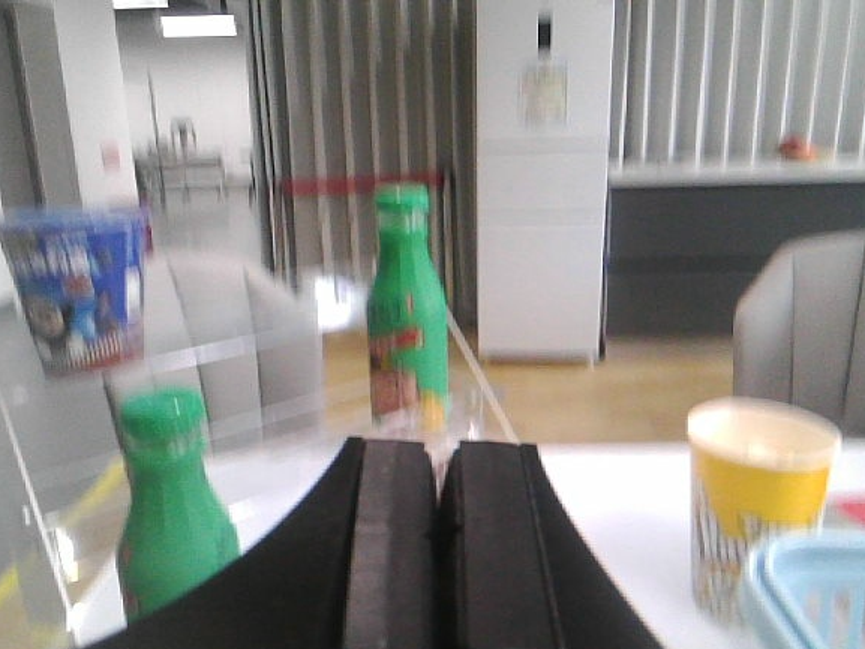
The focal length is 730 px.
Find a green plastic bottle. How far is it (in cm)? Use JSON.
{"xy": [405, 300], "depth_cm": 55.4}
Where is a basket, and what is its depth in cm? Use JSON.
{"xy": [832, 598], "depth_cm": 45.9}
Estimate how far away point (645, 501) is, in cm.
86.2
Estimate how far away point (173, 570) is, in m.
0.395
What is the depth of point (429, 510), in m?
0.097
